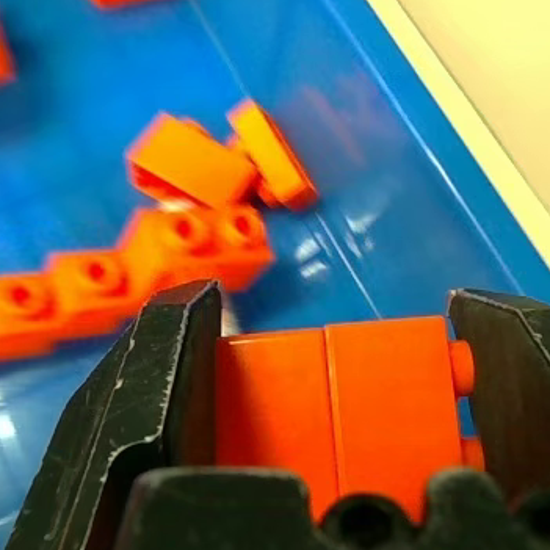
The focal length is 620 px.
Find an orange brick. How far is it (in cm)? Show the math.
Pixel: (177, 162)
Edges: (135, 141), (245, 196)
Size in pixels = sqrt((245 - 135)^2 + (196 - 141)^2) = 123 px
Actual size: about 3.3 cm
Distance = focal length * actual size / size in pixels = 620 * 3.3 / 123 = 16.6 cm
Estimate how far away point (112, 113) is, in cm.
19.0
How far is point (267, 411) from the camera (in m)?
0.094
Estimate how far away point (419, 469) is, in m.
0.092
